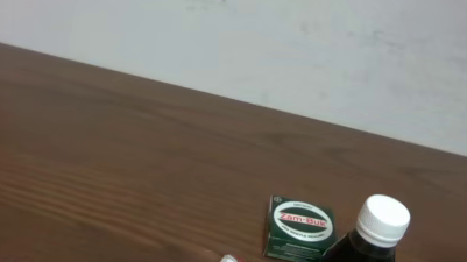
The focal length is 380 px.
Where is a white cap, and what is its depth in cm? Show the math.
Location: (384, 218)
Opposite edges: (361, 210), (405, 232)
Size in the image = √((405 - 361)² + (232 - 210)²) = 49 px
Actual size ≈ 2.9 cm
Depth = focal length × actual size / size in the image = 380 × 2.9 / 49 = 22.5 cm
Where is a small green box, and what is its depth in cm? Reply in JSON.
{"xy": [301, 234], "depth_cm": 33.4}
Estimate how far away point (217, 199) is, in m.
0.40
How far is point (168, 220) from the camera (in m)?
0.35
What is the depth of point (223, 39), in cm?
57.7
